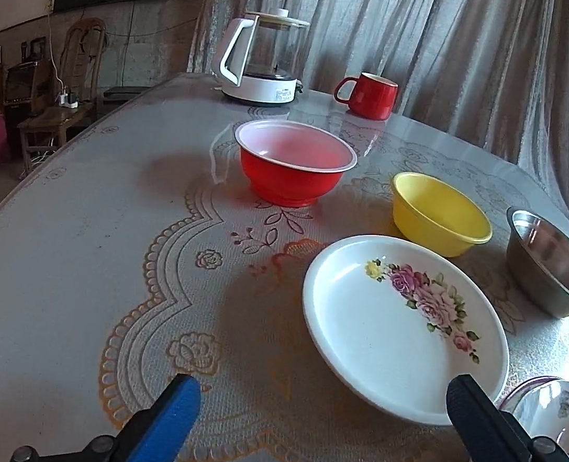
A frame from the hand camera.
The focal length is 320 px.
Estimate how far from the lens pixel 382,409 is.
13.3 cm.
Please report the distance between the lens and pixel 542,303.
About 25.1 cm.
Report the depth value at pixel 162,425.
Somewhere near 7.5 cm.
distance from camera to pixel 269,97?
51.9 cm, roughly.
Distance between pixel 269,97 and pixel 459,133 please
Around 148.6 cm.
Compared with pixel 441,81, is pixel 520,361 farther from the camera? Answer yes or no.
No
Checking: how far is pixel 459,133 from my camera right now?
About 157.1 cm from the camera.
Based on this photo, what's the distance between pixel 520,361 and pixel 441,81?
I'd say 176.1 cm.
